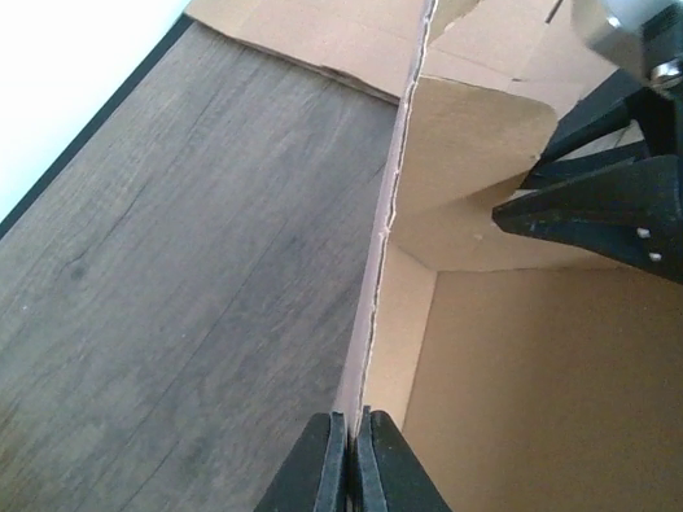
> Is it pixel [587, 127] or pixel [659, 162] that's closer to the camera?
Pixel [659, 162] sits closer.
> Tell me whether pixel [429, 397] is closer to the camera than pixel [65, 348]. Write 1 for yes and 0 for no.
1
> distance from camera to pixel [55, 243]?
Looks like 453 millimetres.
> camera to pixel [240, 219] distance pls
About 422 millimetres from the camera.
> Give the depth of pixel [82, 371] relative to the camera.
Roughly 406 millimetres from the viewpoint.
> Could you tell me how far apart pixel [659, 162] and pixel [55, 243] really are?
It comes to 463 millimetres.
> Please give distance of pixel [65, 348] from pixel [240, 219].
It comes to 177 millimetres.
